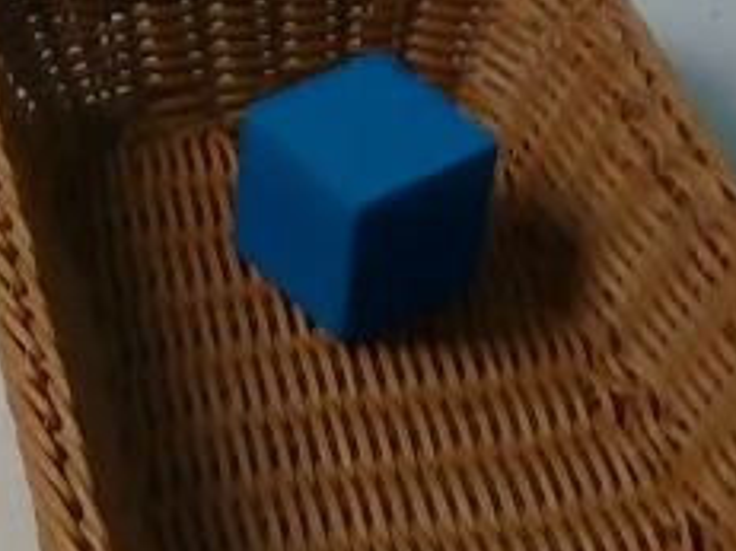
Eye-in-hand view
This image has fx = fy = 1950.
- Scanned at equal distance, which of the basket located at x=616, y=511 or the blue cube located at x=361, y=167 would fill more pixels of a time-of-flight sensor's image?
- The basket
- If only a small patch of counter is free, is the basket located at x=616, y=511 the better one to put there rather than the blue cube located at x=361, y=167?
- No
